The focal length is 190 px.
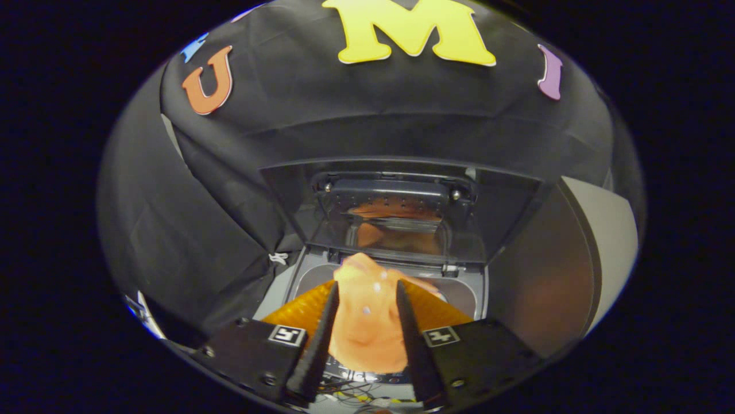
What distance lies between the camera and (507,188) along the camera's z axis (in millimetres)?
166

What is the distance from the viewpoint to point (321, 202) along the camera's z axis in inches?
9.04

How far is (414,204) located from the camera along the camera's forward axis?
195 mm

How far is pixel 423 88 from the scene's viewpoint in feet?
1.08

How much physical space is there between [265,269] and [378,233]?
1203mm

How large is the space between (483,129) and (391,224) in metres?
0.42

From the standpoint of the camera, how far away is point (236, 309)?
0.79 meters

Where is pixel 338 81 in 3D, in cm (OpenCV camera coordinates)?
(-8.3, -35.2, 33.6)

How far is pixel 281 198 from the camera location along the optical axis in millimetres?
244

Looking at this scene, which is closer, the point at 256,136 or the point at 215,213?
the point at 256,136

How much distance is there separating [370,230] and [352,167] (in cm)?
11.1

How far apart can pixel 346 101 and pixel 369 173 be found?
1.123 ft

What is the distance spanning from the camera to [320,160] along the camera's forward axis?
18.3 cm

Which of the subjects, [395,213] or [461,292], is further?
[461,292]

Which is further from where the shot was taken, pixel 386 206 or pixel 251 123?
pixel 251 123

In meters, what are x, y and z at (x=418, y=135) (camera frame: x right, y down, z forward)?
(0.123, -0.229, 0.453)

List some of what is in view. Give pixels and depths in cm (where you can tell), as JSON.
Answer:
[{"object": "orange garment", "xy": [367, 322]}, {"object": "grey top deck", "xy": [298, 276], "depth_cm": 29.3}, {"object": "dark translucent lid", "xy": [396, 218], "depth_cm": 22.2}, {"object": "pale panel", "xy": [603, 241]}]

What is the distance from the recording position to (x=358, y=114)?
417 millimetres
